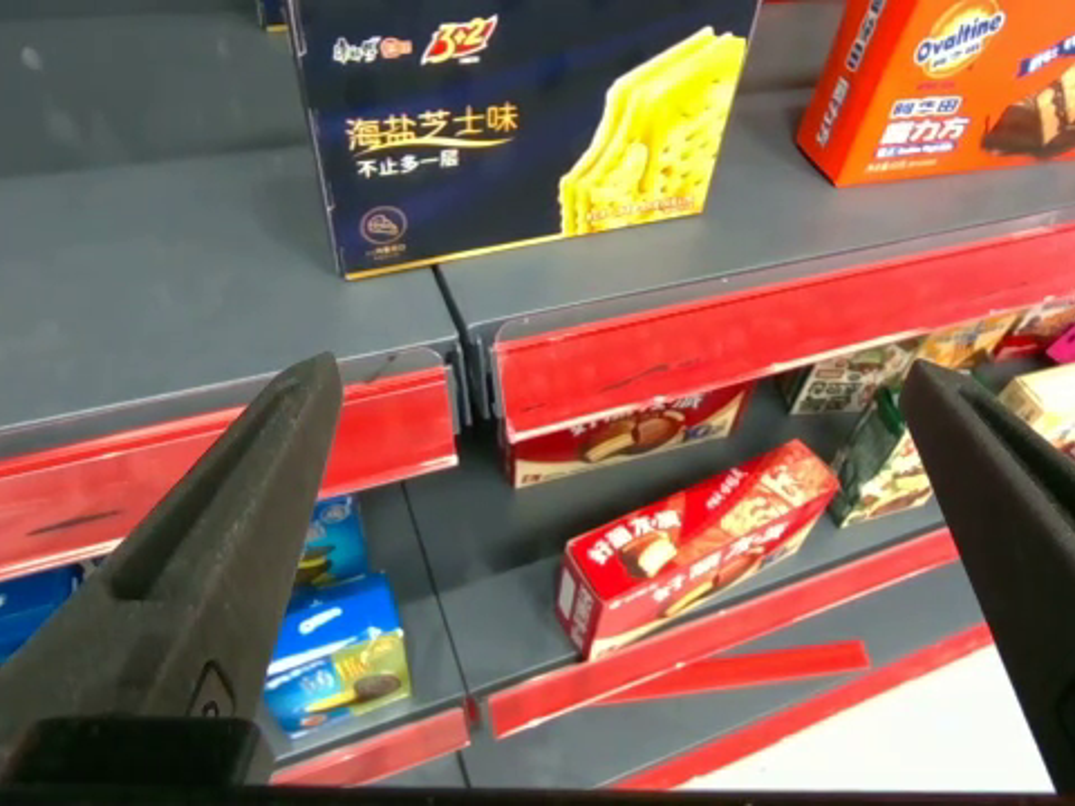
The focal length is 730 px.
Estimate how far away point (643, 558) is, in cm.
54.5
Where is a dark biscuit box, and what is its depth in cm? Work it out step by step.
Position in the image: (520, 115)
Opposite edges: (314, 138), (720, 138)
Size in pixels = 720 − 314 = 406 px
Physical size ≈ 15.0 cm
Depth = focal length × physical size ÷ size in pixels = 730 × 15.0 ÷ 406 = 27.0 cm
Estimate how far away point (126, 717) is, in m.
0.061
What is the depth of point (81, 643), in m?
0.069
